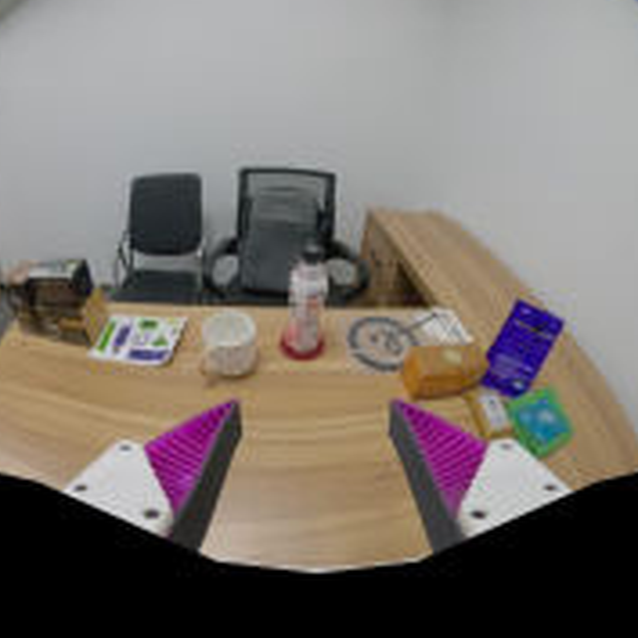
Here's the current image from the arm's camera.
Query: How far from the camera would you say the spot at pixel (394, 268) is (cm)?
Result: 111.9 cm
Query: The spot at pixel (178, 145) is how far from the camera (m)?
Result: 1.336 m
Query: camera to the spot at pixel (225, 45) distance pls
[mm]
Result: 1039 mm
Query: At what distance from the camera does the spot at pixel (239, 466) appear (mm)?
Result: 415 mm
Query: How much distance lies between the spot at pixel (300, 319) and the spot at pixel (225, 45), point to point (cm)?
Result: 147.4 cm
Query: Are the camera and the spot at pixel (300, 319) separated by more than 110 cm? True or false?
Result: False
